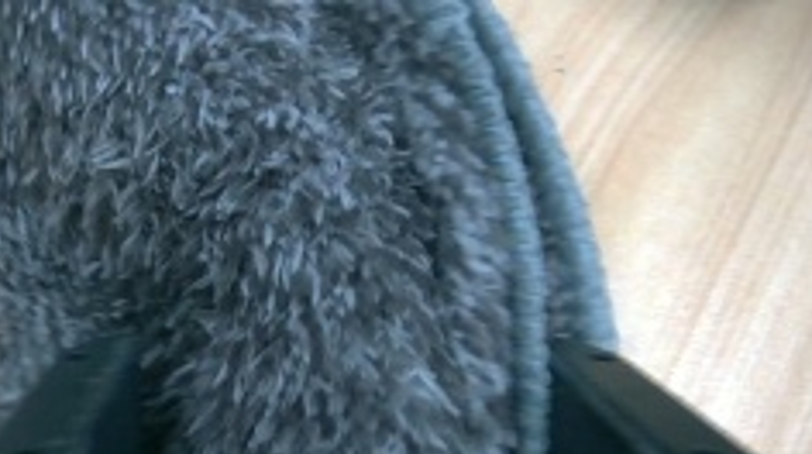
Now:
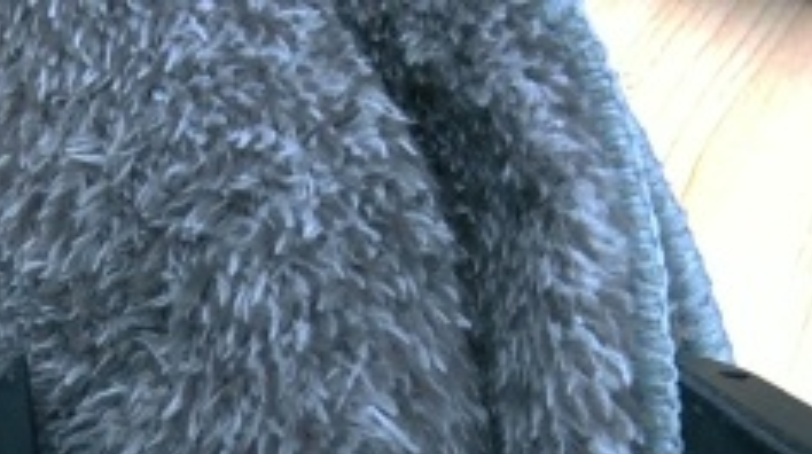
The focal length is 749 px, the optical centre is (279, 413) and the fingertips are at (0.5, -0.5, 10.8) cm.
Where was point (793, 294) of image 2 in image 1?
[688, 285]
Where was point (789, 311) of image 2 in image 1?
[684, 300]
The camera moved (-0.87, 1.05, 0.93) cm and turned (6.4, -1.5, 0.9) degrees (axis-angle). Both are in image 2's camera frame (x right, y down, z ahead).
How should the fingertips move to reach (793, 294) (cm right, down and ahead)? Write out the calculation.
Match in image 1: (688, 285)
Lens distortion: small
Corrected for the turn = (688, 285) rotated by (-6.4, 1.5, -0.9) degrees = (707, 362)
Shift in x = 707 − 793 = -86 px
Pixels from centre = 707 − 279 = 428 px
Depth = (focal length × move right − pixels from centre × move ahead) ÷ shift = (749 × (-0.87) − 428 × 0.93) ÷ (-86) = (-651.63 − 398.04) ÷ (-86) = -1049.67 ÷ (-86) = 12.2 cm
Right of the camera = (x − centre x) × depth ÷ focal length = (793 − 279) × 12.2 ÷ 749 = 8.4 cm
Down from the camera = (y − centre y) × depth ÷ focal length = (294 − 413) × 12.2 ÷ 749 = -1.9 cm
Offset = (right, down, depth) − fingertips = (8.4, -1.9, 12.2) − (0.5, -0.5, 10.8) = (7.9, -1.4, 1.4) cm
Between the fingers? no
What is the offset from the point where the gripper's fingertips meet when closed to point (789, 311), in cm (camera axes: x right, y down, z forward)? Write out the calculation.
Match in image 1: (684, 300)
Lens distortion: small
Corrected for the turn = (684, 300) rotated by (-6.4, 1.5, -0.9) degrees = (704, 377)
Shift in x = 704 − 789 = -85 px
Pixels from centre = 704 − 279 = 425 px
Depth = (focal length × move right − pixels from centre × move ahead) ÷ shift = (749 × (-0.87) − 425 × 0.93) ÷ (-85) = (-651.63 − 395.25) ÷ (-85) = -1046.88 ÷ (-85) = 12.3 cm
Right of the camera = (x − centre x) × depth ÷ focal length = (789 − 279) × 12.3 ÷ 749 = 8.4 cm
Down from the camera = (y − centre y) × depth ÷ focal length = (311 − 413) × 12.3 ÷ 749 = -1.7 cm
Offset = (right, down, depth) − fingertips = (8.4, -1.7, 12.3) − (0.5, -0.5, 10.8) = (7.9, -1.2, 1.5) cm
Between the fingers? no
